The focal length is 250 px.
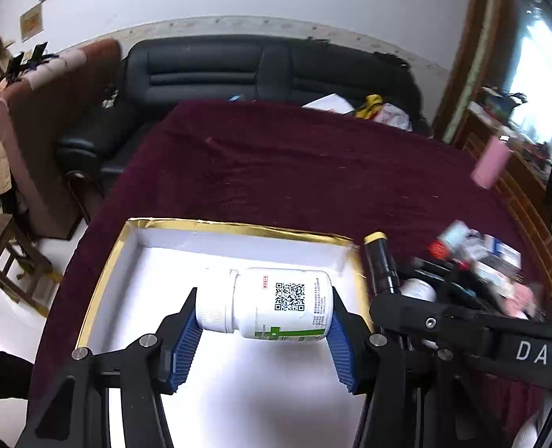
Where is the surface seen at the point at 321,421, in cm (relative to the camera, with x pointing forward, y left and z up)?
(14.5, -4.0, -15.7)

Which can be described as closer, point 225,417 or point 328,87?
point 225,417

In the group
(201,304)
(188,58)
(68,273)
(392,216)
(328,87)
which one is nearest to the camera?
(201,304)

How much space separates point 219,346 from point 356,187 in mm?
288

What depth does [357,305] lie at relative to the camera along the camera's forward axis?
199 mm

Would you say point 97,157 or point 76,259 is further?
point 97,157

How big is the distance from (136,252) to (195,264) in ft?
0.212

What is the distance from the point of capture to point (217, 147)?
372 millimetres

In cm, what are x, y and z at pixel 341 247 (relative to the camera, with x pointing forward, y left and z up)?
(22.9, -6.3, -2.2)

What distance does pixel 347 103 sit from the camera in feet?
3.725

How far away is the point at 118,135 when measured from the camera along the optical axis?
927mm

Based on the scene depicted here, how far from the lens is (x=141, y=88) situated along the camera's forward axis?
105.0cm

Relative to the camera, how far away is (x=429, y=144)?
1.770 feet

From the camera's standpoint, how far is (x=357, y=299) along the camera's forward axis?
0.666 ft

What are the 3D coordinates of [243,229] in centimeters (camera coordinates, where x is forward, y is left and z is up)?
(22.7, 3.1, -0.5)

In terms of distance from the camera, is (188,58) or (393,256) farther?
(188,58)

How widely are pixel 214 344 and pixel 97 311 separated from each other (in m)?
0.102

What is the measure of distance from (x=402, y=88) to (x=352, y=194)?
135.5cm

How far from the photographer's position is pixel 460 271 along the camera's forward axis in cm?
24.6

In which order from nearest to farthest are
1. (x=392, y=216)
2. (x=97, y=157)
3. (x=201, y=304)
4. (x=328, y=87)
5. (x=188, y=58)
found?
(x=201, y=304) < (x=392, y=216) < (x=97, y=157) < (x=188, y=58) < (x=328, y=87)

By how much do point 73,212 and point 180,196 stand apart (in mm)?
1246

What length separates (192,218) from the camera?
27.1 centimetres

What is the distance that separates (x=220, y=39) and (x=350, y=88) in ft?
2.562
